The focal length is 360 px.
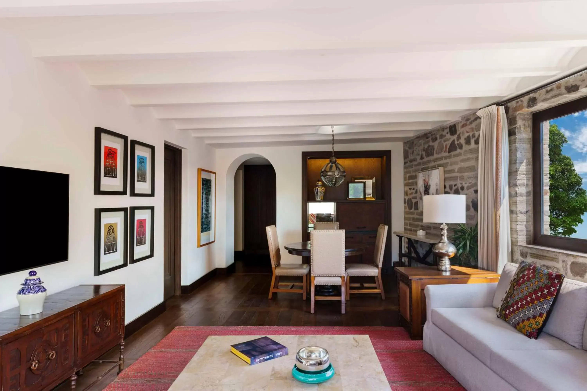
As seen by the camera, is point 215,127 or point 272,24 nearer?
point 272,24

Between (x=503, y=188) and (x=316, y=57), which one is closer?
(x=316, y=57)

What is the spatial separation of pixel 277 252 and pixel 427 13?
12.2 feet

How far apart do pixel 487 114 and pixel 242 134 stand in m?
3.25

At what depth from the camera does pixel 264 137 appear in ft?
19.6

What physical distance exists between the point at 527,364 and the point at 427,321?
1246 mm

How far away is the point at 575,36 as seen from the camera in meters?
2.32

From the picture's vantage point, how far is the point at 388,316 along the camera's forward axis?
4137mm

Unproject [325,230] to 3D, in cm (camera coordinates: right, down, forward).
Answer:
(39, 43, 442)

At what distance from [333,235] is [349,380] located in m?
2.57

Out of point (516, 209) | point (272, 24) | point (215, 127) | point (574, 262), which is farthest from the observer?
point (215, 127)

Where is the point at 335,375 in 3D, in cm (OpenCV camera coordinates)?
(23, 96, 193)

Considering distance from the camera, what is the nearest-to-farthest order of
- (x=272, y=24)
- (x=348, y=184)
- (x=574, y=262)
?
1. (x=272, y=24)
2. (x=574, y=262)
3. (x=348, y=184)

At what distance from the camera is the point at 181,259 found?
536cm

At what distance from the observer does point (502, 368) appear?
6.75 feet

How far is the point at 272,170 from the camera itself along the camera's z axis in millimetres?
8844

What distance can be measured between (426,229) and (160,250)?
154 inches

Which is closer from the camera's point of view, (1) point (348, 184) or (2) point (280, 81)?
(2) point (280, 81)

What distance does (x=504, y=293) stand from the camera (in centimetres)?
283

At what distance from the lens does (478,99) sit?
4.01 meters

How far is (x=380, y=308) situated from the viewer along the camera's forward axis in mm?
4449

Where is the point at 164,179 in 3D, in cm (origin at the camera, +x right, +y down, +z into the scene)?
(-184, -23, 518)

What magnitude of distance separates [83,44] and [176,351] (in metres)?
2.56
